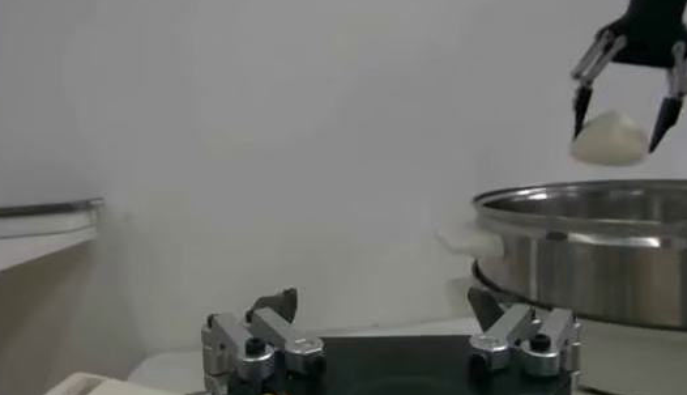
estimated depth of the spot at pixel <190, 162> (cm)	65
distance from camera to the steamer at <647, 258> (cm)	27
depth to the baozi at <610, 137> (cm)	44
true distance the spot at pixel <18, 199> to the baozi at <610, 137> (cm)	80
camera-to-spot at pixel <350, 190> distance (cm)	67
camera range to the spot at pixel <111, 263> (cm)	67
